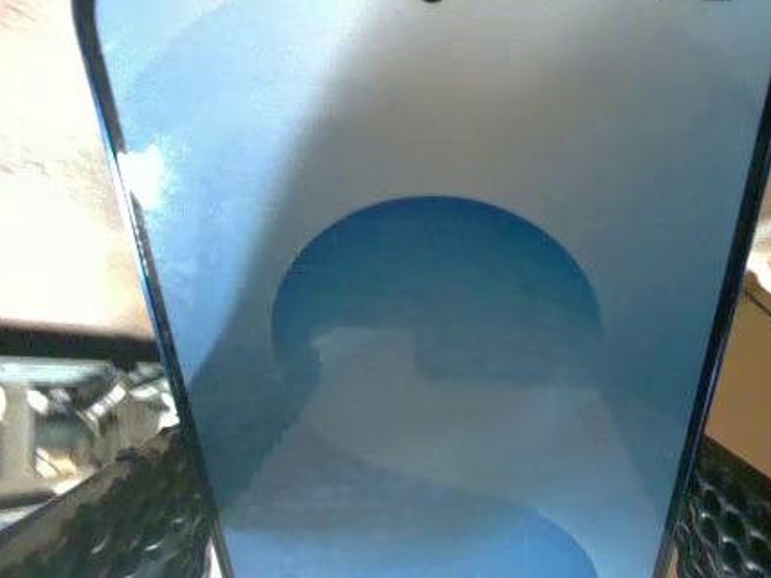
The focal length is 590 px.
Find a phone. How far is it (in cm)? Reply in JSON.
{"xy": [442, 125], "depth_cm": 6.4}
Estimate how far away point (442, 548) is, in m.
0.09
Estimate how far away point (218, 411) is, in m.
0.08
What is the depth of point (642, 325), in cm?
7.4
